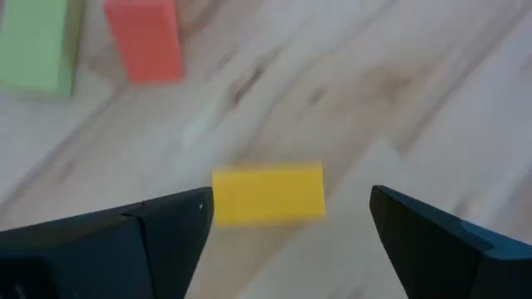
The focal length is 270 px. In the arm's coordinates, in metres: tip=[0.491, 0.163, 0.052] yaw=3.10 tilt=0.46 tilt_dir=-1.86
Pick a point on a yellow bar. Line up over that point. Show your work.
Yellow bar: at (268, 193)
Spot straight below the gripper: (279, 194)
Offset right in the image: about -0.006 m
Offset up in the image: about 0.001 m
Image right, in the arm's axes = (cos(yaw), sin(yaw)) = (cos(3.10), sin(3.10)) = (-0.999, 0.042)
Image up, in the arm's axes = (-sin(yaw), cos(yaw)) = (-0.042, -0.999)
Move = offset right * image right + offset up * image up = -0.006 * (-0.999, 0.042) + 0.001 * (-0.042, -0.999) = (0.006, -0.001) m
Goal = tip + move = (0.491, 0.163) + (0.006, -0.001) = (0.497, 0.162) m
Distance to move = sqrt(0.006^2 + (-0.001)^2) = 0.006 m
Already lined up (within 0.02 m)? 0.006 < 0.02, so yes
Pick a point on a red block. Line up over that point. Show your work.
Red block: at (146, 39)
Spot straight below the gripper: (279, 194)
Offset right in the image: about -0.071 m
Offset up in the image: about 0.081 m
Image right, in the arm's axes = (cos(yaw), sin(yaw)) = (cos(3.10), sin(3.10)) = (-0.999, 0.042)
Image up, in the arm's axes = (-sin(yaw), cos(yaw)) = (-0.042, -0.999)
Move = offset right * image right + offset up * image up = -0.071 * (-0.999, 0.042) + 0.081 * (-0.042, -0.999) = (0.068, -0.084) m
Goal = tip + move = (0.491, 0.163) + (0.068, -0.084) = (0.559, 0.079) m
Distance to move = sqrt(0.068^2 + (-0.084)^2) = 0.108 m
Already lined up (within 0.02 m)? 0.108 >= 0.02, so no
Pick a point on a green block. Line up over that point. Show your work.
Green block: at (37, 41)
Spot straight below the gripper: (279, 194)
Offset right in the image: about -0.124 m
Offset up in the image: about 0.077 m
Image right, in the arm's axes = (cos(yaw), sin(yaw)) = (cos(3.10), sin(3.10)) = (-0.999, 0.042)
Image up, in the arm's axes = (-sin(yaw), cos(yaw)) = (-0.042, -0.999)
Move = offset right * image right + offset up * image up = -0.124 * (-0.999, 0.042) + 0.077 * (-0.042, -0.999) = (0.121, -0.082) m
Goal = tip + move = (0.491, 0.163) + (0.121, -0.082) = (0.612, 0.081) m
Distance to move = sqrt(0.121^2 + (-0.082)^2) = 0.146 m
Already lined up (within 0.02 m)? 0.146 >= 0.02, so no
